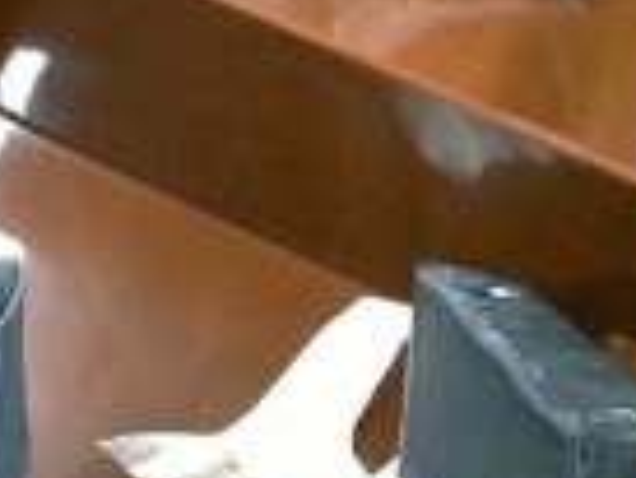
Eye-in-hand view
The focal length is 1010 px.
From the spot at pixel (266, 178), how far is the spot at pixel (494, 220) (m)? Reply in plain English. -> That's roughly 0.032 metres.
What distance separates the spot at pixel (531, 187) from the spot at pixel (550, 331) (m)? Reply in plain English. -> About 0.041 metres apart.
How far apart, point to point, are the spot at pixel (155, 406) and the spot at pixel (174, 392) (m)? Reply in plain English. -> 0.003 metres or so.
